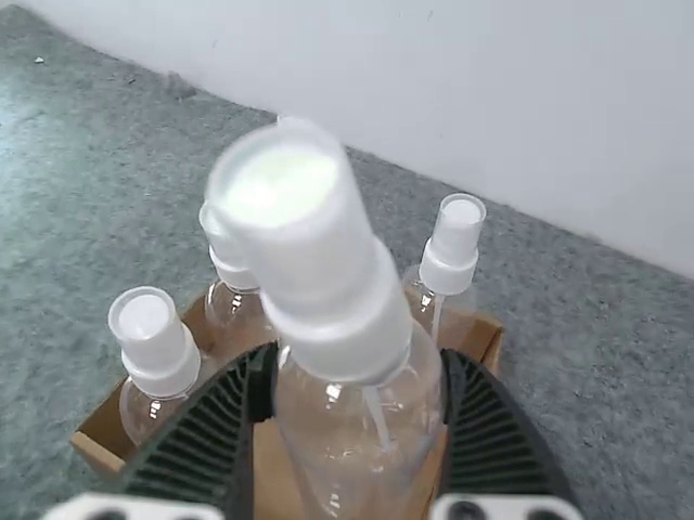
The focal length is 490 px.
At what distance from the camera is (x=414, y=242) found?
0.386 meters

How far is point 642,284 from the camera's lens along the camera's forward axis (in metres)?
0.380

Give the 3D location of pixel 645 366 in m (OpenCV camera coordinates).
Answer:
(0.194, 0.071, 0.330)

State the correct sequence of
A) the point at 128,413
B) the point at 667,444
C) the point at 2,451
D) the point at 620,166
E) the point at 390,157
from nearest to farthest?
the point at 128,413
the point at 2,451
the point at 667,444
the point at 620,166
the point at 390,157

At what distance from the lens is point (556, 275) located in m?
0.377

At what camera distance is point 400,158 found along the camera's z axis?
45.0 cm

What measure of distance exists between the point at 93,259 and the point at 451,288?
26.1 centimetres

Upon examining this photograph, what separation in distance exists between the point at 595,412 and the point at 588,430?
0.050ft

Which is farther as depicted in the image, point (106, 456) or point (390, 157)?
point (390, 157)

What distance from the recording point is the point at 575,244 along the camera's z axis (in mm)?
403

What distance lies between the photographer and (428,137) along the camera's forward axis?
0.422 meters

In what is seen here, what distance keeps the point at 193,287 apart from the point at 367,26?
23.9 cm

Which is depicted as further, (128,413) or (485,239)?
(485,239)

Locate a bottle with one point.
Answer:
(326,271)

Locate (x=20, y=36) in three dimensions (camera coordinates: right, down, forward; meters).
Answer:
(-0.375, -0.250, 0.539)

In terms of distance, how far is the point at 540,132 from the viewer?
0.375m

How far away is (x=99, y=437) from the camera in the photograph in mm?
224

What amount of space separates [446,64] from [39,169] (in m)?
0.339
